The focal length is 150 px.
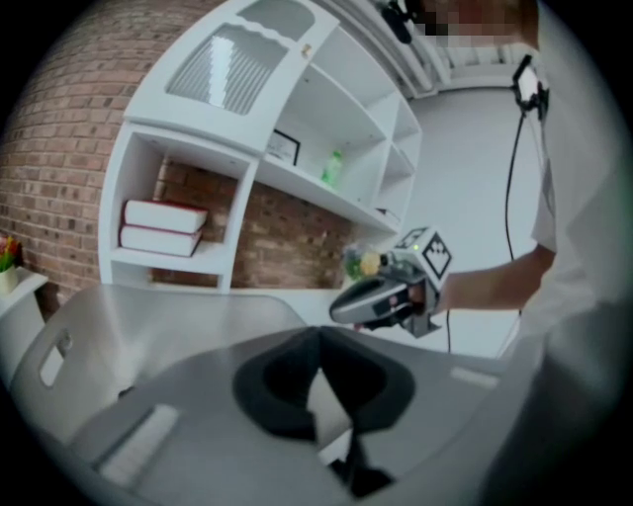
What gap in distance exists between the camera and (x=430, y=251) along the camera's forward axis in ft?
0.540

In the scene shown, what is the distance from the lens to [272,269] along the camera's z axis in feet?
2.278

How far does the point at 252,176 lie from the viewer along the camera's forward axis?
0.271 metres

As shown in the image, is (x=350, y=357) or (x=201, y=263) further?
(x=201, y=263)

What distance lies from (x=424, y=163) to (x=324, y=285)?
45.83 inches

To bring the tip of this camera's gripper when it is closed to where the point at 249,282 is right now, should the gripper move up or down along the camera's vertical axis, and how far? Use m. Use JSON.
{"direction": "down", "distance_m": 0.078}

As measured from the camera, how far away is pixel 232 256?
294 millimetres

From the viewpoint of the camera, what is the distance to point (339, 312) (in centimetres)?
17.5

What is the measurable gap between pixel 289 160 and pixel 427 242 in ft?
1.711

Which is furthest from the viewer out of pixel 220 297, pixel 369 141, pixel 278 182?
pixel 369 141

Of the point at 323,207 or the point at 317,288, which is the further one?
the point at 317,288

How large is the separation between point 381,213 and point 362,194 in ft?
0.362

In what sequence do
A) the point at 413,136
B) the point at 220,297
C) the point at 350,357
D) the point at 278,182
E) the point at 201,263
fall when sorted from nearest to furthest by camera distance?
the point at 350,357
the point at 220,297
the point at 201,263
the point at 278,182
the point at 413,136

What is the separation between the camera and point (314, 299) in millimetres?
796

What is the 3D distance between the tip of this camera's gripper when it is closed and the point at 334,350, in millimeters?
27

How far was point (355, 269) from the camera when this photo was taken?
0.719 meters

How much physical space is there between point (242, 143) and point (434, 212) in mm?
1092

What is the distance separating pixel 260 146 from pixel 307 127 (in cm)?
41.5

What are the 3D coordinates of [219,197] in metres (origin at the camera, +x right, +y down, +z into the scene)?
(-0.370, -0.212, 0.476)

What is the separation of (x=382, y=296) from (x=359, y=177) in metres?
0.545

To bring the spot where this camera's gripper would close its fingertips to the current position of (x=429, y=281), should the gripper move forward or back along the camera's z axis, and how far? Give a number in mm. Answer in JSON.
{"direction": "forward", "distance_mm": 49}

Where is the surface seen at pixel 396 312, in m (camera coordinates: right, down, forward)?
(0.120, 0.091, 0.205)

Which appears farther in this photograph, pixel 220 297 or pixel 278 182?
pixel 278 182

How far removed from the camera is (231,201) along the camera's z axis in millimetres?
507

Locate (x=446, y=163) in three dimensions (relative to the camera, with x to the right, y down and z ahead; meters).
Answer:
(0.898, -0.634, 0.754)

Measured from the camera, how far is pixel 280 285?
74.6 cm

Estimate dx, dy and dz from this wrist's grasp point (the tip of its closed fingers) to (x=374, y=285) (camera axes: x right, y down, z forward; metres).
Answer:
(0.078, -0.005, 0.109)
